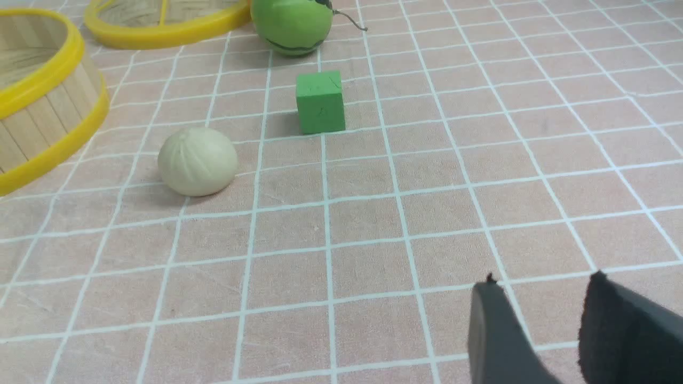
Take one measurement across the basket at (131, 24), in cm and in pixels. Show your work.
Real size ≈ 18.4 cm
Edges: (85, 24), (243, 24)
Size in the image = 243 - 85 = 158 px
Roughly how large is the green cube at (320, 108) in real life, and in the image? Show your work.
Real size ≈ 4.7 cm
Edges: (317, 73), (323, 132)
Size in the image = √((323 - 317)² + (132 - 73)²) = 59 px
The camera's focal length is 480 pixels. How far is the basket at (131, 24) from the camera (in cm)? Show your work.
Distance = focal length × real size / size in the image = 480 × 18.4 / 158 = 55.9 cm
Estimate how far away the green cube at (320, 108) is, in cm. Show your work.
Distance = focal length × real size / size in the image = 480 × 4.7 / 59 = 38.2 cm
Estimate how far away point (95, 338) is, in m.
0.266
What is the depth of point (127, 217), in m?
0.337
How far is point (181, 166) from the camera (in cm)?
32.4
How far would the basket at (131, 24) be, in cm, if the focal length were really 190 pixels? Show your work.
Distance = focal length × real size / size in the image = 190 × 18.4 / 158 = 22.1 cm
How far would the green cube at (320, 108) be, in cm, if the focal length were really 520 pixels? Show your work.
Distance = focal length × real size / size in the image = 520 × 4.7 / 59 = 41.4 cm
